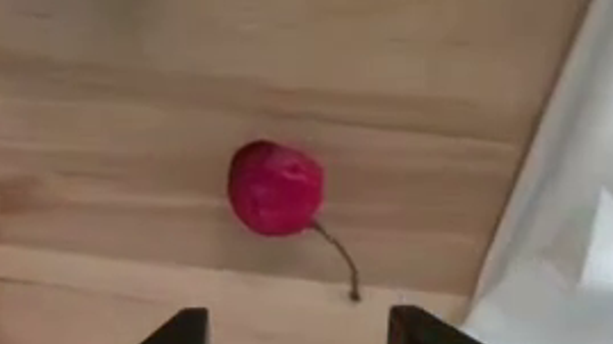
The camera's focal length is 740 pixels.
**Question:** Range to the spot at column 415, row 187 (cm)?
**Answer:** 19.3 cm

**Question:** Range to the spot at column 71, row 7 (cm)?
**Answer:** 17.5 cm

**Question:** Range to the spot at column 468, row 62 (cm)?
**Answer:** 18.1 cm

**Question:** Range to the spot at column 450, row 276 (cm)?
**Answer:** 20.2 cm

